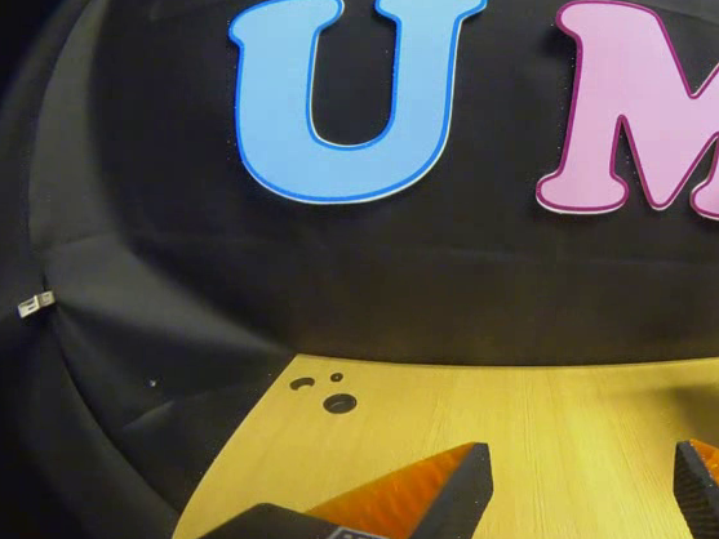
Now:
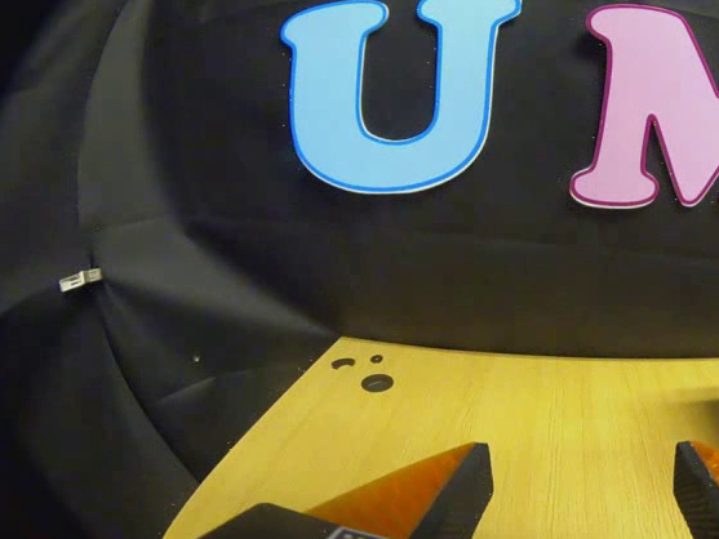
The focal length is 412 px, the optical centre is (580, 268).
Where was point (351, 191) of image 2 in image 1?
[302, 202]
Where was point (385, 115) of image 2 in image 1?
[337, 118]
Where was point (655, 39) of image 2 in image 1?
[626, 36]
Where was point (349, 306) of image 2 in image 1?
[304, 323]
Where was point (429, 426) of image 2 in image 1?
[400, 442]
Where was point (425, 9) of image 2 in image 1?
[384, 3]
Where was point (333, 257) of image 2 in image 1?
[286, 272]
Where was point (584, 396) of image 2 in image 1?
[556, 407]
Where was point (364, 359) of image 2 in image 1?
[324, 378]
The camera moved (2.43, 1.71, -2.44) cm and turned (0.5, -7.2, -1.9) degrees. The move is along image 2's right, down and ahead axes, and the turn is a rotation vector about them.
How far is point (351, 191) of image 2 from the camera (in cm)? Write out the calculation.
Same point in image 1: (302, 202)
Lens distortion: too large to triangulate
Depth: about 50.0 cm
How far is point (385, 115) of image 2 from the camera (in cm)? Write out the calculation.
Same point in image 1: (337, 118)
Lens distortion: too large to triangulate
Depth: about 45.1 cm
